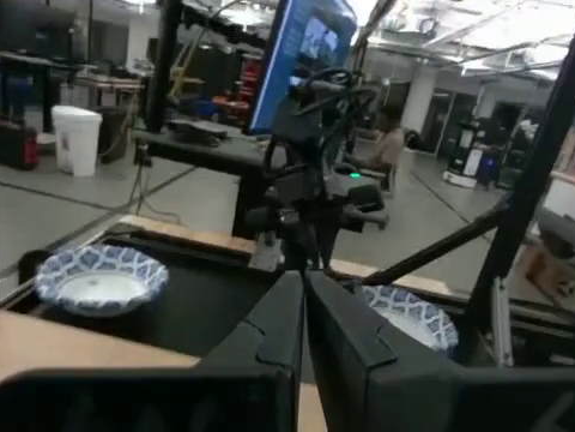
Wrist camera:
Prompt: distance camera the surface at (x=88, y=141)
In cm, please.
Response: ~384.6 centimeters

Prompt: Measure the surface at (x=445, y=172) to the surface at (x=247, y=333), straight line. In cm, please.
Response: ~551.1 centimeters

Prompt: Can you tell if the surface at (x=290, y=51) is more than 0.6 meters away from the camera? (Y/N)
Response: Y

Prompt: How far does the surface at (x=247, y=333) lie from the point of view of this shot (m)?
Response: ~0.068 meters

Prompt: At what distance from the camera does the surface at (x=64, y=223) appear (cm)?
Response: ~285.8 centimeters

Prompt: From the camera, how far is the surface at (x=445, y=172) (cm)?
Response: ~515.0 centimeters

